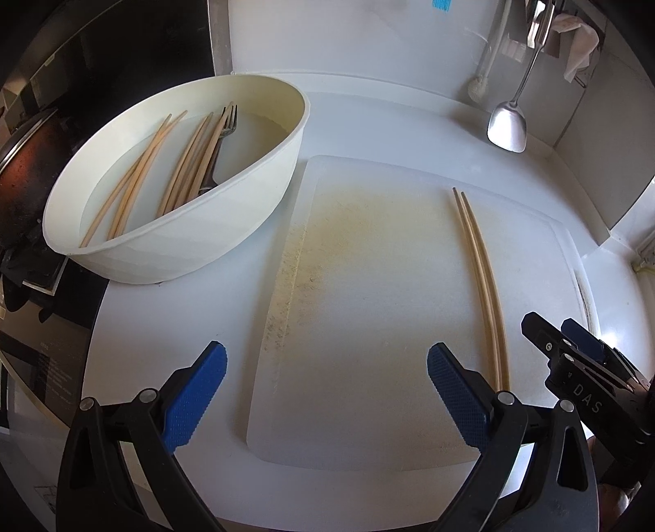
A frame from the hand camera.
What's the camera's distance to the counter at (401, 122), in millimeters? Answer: 333 millimeters
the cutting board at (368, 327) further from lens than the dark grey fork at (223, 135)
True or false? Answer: false
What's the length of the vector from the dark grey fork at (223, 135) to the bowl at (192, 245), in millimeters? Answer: 170 millimeters
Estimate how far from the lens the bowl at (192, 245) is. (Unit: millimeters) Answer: 143 millimeters
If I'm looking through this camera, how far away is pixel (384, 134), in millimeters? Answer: 302 millimeters
